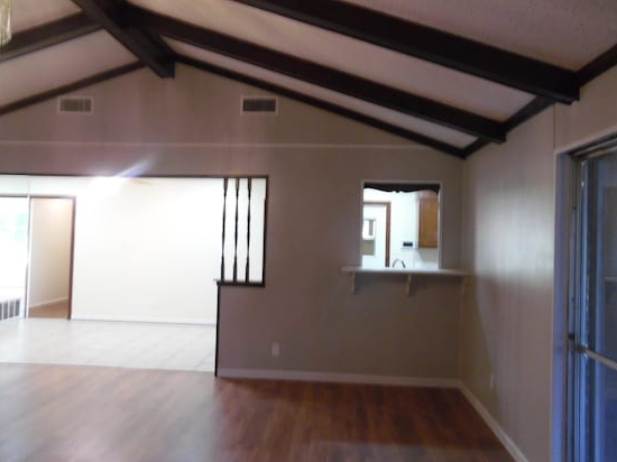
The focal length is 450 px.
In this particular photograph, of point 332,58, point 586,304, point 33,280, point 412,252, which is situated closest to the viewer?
point 586,304

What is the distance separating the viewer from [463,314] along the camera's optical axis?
14.8ft

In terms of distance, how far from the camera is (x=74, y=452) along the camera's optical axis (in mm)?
2999

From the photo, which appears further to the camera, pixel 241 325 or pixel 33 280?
pixel 33 280

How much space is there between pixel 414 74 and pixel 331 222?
76.4 inches

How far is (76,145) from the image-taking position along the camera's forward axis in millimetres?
4845

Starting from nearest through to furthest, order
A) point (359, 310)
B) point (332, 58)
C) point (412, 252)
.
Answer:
point (332, 58)
point (359, 310)
point (412, 252)

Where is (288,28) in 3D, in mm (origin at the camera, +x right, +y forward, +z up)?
(-133, 3033, 1369)

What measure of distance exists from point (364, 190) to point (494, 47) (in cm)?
240

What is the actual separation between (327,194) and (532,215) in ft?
7.12

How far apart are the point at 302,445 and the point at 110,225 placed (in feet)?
19.4

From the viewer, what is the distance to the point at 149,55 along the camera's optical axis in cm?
421

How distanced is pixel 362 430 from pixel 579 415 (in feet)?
4.97

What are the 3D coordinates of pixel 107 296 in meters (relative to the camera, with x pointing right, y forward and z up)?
(-3.46, 7.74, -1.13)

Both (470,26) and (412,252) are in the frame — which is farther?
(412,252)

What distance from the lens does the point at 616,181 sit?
91.1 inches

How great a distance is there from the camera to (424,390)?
447 centimetres

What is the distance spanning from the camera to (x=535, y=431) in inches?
111

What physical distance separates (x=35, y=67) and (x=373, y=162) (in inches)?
135

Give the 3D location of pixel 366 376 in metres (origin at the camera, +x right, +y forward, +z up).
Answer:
(0.59, 4.63, -1.48)

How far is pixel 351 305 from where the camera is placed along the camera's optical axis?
4.64 metres

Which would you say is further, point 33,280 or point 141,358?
point 33,280

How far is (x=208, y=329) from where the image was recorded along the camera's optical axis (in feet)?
23.8
